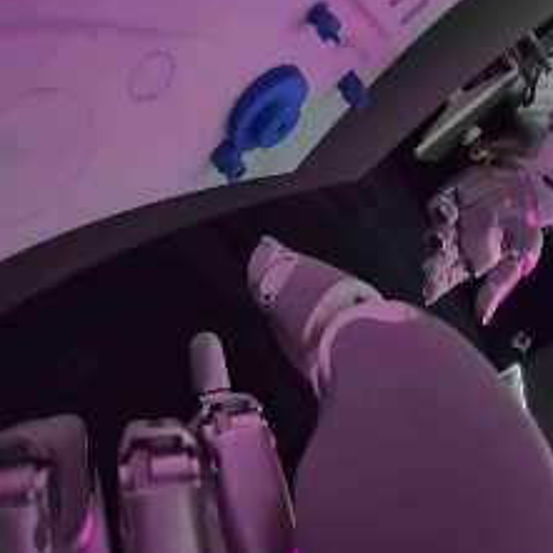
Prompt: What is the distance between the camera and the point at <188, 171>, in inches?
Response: About 9.5 inches from the camera.

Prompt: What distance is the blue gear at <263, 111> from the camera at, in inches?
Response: About 8.8 inches from the camera.

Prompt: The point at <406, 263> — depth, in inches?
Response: Looks like 75.4 inches.

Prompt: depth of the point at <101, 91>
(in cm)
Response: It's roughly 13.2 centimeters from the lens.

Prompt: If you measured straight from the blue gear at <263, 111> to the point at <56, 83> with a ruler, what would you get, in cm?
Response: About 13.7 centimeters.

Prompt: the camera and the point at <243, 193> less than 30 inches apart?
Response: Yes.

